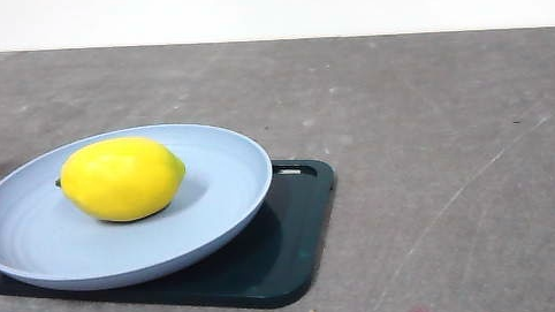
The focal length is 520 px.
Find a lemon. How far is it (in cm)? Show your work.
Position in the image: (127, 177)
Edges: (121, 137), (121, 220)
Size in pixels = 220 − 137 = 83 px
True size ≈ 5.5 cm
Distance = focal length × true size / size in pixels = 520 × 5.5 / 83 = 34.5 cm
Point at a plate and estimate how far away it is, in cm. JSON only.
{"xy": [30, 233], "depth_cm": 35.5}
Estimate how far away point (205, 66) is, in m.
0.655
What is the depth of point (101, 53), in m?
0.737
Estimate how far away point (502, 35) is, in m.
0.649
